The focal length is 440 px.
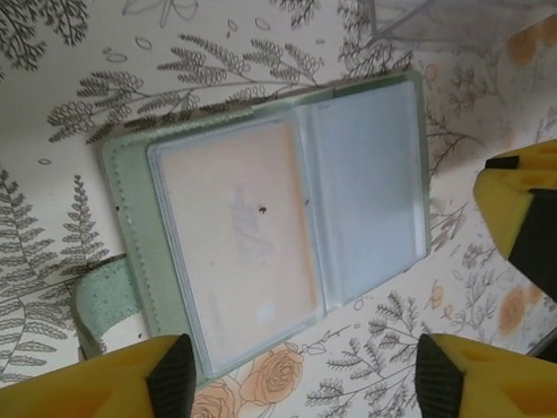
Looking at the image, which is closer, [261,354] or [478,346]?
[478,346]

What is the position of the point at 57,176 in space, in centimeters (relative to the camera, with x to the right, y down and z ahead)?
(-6.9, -1.0, 13.9)

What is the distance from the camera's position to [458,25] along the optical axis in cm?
22.0

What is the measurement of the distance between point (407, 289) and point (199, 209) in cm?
14.2

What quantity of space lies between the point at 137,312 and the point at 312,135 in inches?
3.78

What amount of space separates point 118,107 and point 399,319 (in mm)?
189

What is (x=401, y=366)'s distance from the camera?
10.31 inches

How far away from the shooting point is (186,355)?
0.299 feet

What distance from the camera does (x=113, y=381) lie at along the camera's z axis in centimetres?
7.3

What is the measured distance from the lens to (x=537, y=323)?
1.199ft

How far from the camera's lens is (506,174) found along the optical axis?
19.4cm

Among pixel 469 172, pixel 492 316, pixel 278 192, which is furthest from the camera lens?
pixel 492 316

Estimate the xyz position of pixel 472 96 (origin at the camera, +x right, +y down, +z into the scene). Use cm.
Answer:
(11.6, -6.7, 25.5)

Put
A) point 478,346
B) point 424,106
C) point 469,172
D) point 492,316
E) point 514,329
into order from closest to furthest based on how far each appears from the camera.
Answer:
point 478,346 → point 424,106 → point 469,172 → point 492,316 → point 514,329

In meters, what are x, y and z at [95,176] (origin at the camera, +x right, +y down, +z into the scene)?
(-0.059, -0.011, 0.145)

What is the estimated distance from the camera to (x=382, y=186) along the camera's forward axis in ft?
0.68

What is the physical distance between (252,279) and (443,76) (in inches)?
6.04

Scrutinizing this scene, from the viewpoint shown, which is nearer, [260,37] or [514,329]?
[260,37]

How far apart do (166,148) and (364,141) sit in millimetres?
88

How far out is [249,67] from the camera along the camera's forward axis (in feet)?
0.55

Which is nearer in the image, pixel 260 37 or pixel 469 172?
pixel 260 37

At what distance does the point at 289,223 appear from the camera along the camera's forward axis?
19.0cm
